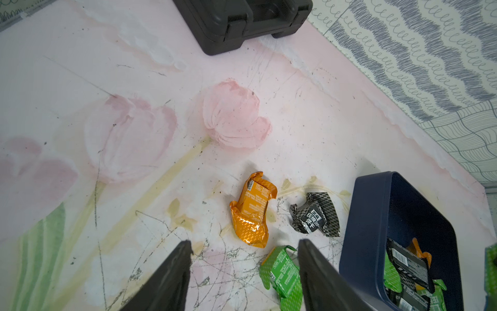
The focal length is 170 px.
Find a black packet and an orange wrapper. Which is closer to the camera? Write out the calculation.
Black packet: pixel (409, 264), depth ≈ 28.4 cm
Orange wrapper: pixel (259, 190), depth ≈ 22.6 cm
Comparison: 22.6 < 28.4
Answer: orange wrapper
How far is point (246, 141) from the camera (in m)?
0.259
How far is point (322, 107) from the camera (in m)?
0.356
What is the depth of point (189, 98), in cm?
24.0
